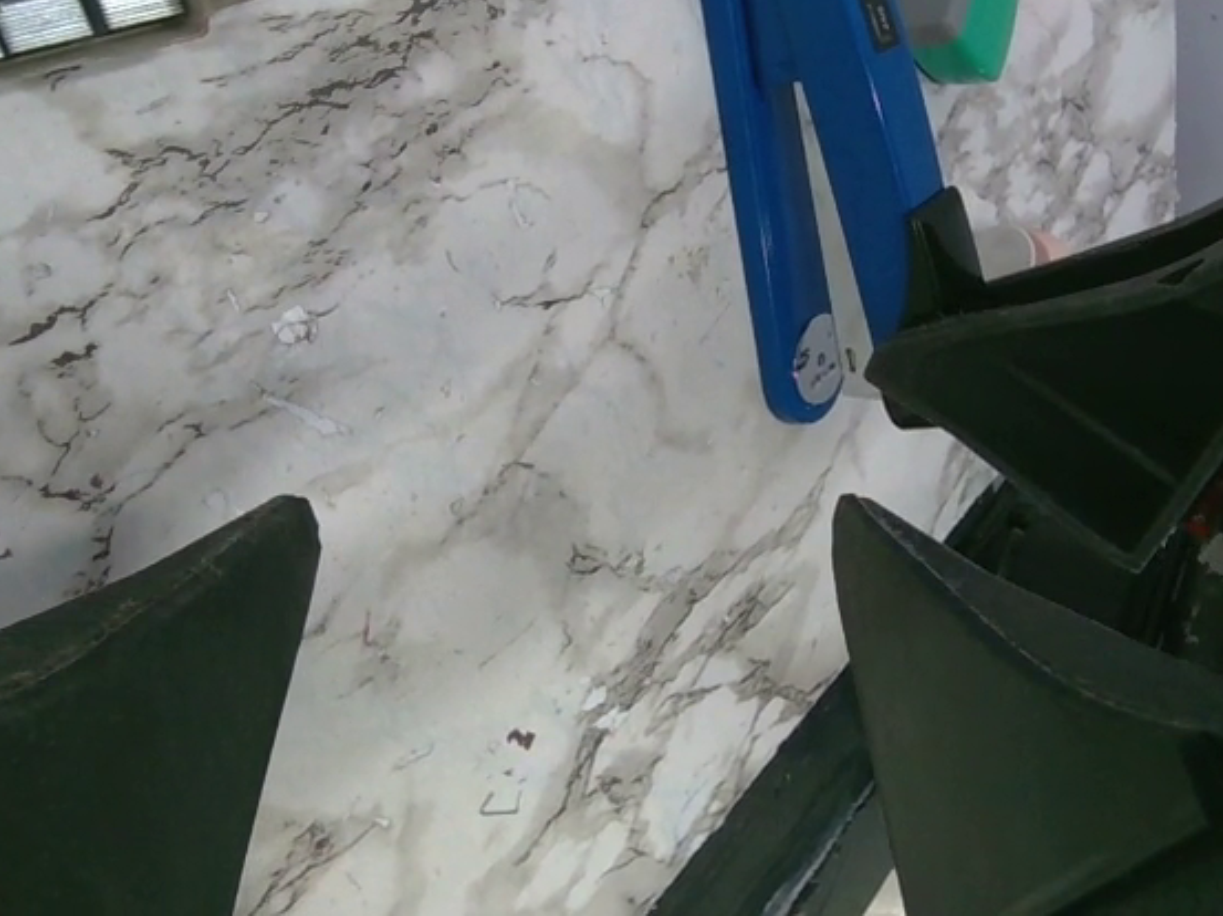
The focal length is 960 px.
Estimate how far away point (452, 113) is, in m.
0.199
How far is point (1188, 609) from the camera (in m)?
0.357
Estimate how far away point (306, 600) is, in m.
0.145
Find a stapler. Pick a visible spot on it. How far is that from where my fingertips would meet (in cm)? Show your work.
Where the fingertips would meet: pixel (570, 518), depth ≈ 14.9 cm
Stapler: pixel (806, 25), depth ≈ 23.3 cm
Forward = object depth - fingertip depth = 23.3 - 14.9 = 8.4 cm
Right of the fingertips ≈ 5.3 cm
Down from the fingertips ≈ -10.9 cm
Straight-line distance = √(forward² + right² + down²) = √(8.4² + 5.3² + (-10.9)²) = 14.7 cm
